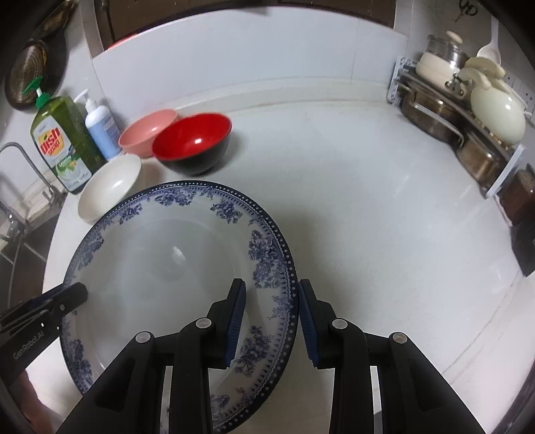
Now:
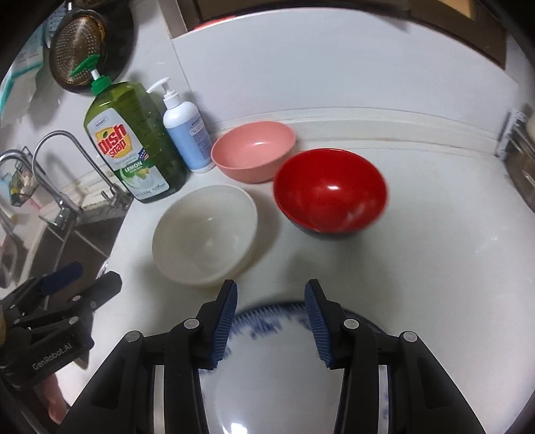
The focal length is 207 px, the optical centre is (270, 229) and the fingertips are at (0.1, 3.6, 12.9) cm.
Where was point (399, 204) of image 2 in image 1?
[269, 153]
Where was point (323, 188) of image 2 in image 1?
[190, 143]
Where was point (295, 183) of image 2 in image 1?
[170, 143]
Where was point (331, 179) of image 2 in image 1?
[196, 135]
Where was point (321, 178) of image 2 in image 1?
[188, 137]
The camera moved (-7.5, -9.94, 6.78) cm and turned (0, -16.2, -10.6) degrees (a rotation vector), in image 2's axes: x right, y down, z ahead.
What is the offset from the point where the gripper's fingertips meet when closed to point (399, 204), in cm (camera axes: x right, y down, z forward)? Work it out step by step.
Same point in image 1: (269, 153)
Lens distortion: too large to triangulate
Depth: about 24.6 cm
Right of the camera: about 17.9 cm
Down from the camera: about -3.4 cm
Offset = (right, down, depth) - fingertips = (17.9, -3.4, 24.6) - (0.1, 3.6, 12.9) = (17.8, -7.0, 11.7) cm
Between the fingers? no
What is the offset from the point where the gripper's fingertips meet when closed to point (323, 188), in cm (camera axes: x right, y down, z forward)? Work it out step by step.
Same point in image 1: (190, 143)
Lens distortion: too large to triangulate
Depth: about 25.1 cm
Right of the camera: about 6.6 cm
Down from the camera: about -5.2 cm
Offset = (right, down, depth) - fingertips = (6.6, -5.2, 25.1) - (0.1, 3.6, 12.9) = (6.5, -8.8, 12.2) cm
Between the fingers? no
